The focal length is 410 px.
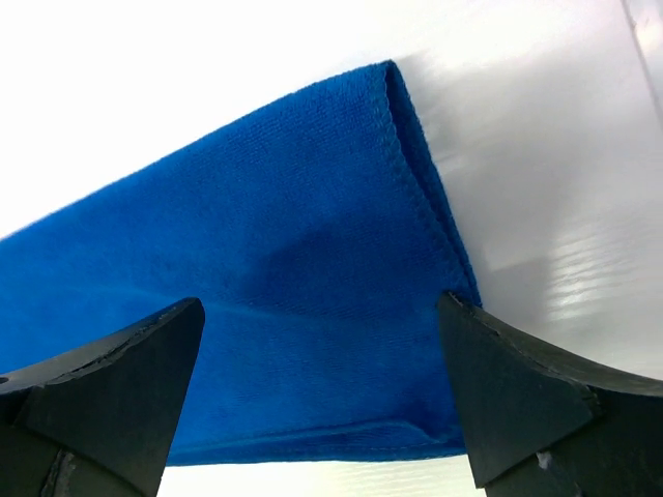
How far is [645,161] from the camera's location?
4.94 inches

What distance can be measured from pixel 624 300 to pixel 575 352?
25 mm

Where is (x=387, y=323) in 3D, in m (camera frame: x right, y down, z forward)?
(0.021, 0.027, 0.156)

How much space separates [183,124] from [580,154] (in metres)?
0.148

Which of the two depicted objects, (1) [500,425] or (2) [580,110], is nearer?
(1) [500,425]

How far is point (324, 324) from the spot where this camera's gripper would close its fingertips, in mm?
17

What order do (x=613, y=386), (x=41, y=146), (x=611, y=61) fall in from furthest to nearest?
(x=41, y=146), (x=611, y=61), (x=613, y=386)

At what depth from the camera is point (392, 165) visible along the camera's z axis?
0.135 m

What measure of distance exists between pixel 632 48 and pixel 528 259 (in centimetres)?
7.0

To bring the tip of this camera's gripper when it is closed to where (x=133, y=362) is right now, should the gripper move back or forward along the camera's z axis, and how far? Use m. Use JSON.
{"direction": "back", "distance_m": 0.051}

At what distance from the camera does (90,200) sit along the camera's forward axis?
0.577 feet

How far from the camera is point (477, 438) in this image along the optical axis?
110mm

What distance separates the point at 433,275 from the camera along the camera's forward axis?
5.75 inches

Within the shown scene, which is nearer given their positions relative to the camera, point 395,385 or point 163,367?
point 163,367

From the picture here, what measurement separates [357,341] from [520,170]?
86 mm

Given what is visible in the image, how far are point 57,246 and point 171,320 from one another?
0.355 ft

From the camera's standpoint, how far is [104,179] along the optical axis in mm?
187

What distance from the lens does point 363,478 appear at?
190 millimetres

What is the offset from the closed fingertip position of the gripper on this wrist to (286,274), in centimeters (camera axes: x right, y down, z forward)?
(-1.3, -1.0, 1.0)

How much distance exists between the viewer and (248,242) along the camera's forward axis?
0.157 metres

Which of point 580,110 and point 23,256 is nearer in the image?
point 580,110

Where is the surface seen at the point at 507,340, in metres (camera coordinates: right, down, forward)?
(0.041, 0.021, 0.097)

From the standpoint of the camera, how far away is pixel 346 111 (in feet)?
0.434

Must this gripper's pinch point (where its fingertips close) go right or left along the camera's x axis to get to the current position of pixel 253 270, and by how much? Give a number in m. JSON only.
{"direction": "left", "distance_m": 0.026}

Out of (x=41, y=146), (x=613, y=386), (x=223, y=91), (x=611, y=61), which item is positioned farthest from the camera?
(x=41, y=146)

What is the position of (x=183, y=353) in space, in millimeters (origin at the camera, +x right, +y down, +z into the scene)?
(-48, 33, 130)

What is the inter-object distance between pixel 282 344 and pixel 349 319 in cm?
3.3
